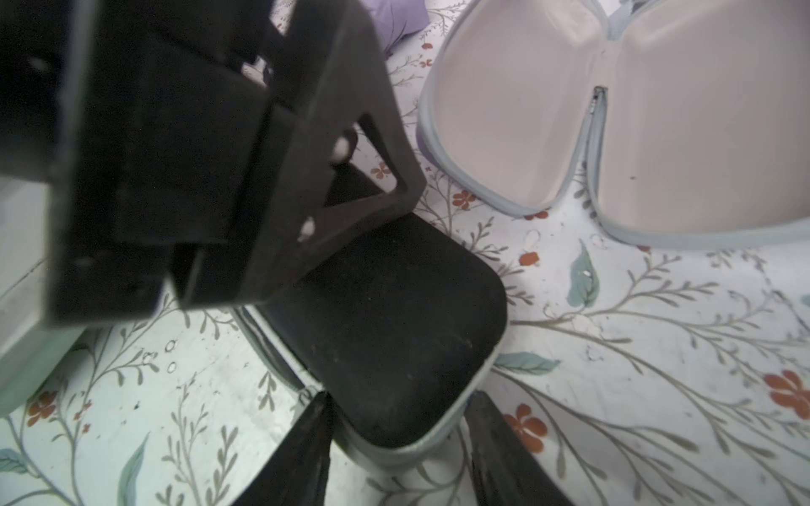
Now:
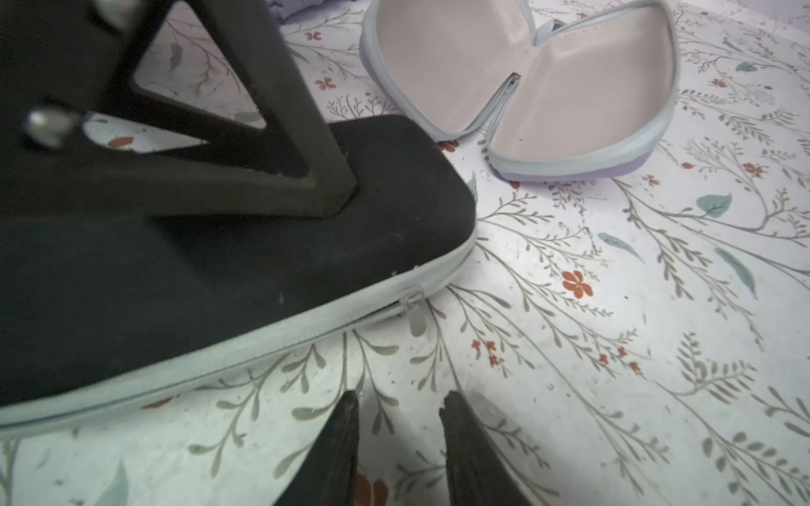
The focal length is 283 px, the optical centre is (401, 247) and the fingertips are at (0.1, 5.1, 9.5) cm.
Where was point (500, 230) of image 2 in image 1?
[645, 322]
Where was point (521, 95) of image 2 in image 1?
[614, 116]
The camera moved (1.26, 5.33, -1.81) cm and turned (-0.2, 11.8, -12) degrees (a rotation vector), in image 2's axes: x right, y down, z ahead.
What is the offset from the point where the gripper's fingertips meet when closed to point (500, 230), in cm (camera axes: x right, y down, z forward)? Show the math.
Same point in image 1: (645, 322)
Lens distortion: small
Corrected for the turn = (645, 322) rotated by (0.2, -11.8, 12) degrees = (541, 348)
Shift in y = 348 - 230 = 118 px
Pixels from centre = 348 - 247 = 101 px
Depth = (focal length × move down - pixels from centre × move ahead) / shift = (283 × 5.33 - 101 × (-1.81)) / 118 = (1508.39 - (-182.81)) / 118 = 1691.2 / 118 = 14.3 cm
Right of the camera = (x - centre x) × depth / focal length = (500 - 401) × 14.3 / 283 = 5.0 cm
Down from the camera = (y - centre y) × depth / focal length = (230 - 247) × 14.3 / 283 = -0.9 cm
Offset = (right, down, depth) - fingertips = (5.0, -0.9, 14.3) - (0.1, 5.1, 9.5) = (4.9, -6.0, 4.8) cm
Between the fingers? no
